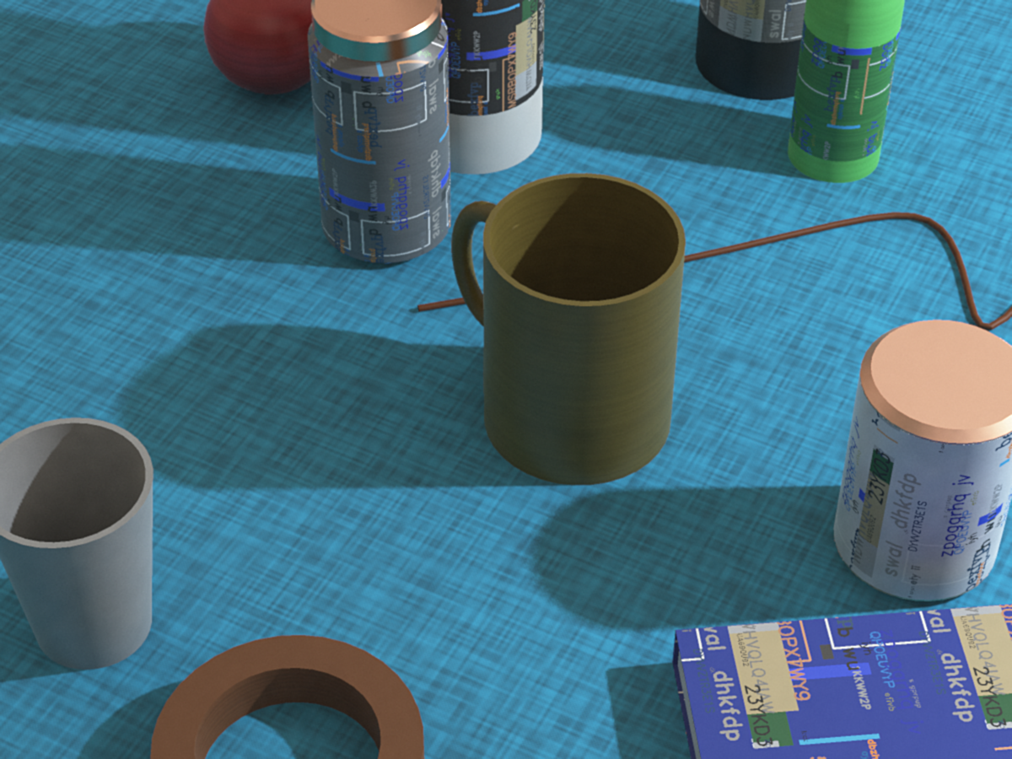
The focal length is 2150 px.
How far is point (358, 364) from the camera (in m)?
1.069
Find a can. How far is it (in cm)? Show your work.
Pixel: (928, 460)
Opposite edges: (908, 599), (954, 321)
Span in the image = √((954 - 908)² + (599 - 321)²) = 282 px
Real span ≈ 12.6 cm
Depth = focal length × real span / span in the image = 2150 × 12.6 / 282 = 96.1 cm
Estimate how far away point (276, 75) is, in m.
1.190
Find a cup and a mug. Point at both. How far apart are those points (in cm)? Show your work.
Cup: at (72, 500), depth ≈ 93.6 cm
Mug: at (572, 356), depth ≈ 95.3 cm
Gap across the image ≈ 22.7 cm
Depth gap = 95.3 - 93.6 = 1.7 cm
Straight-line distance = √(gap across the image² + depth gap²) = √(22.7² + 1.7²) = 22.8 cm
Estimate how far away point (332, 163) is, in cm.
108.0
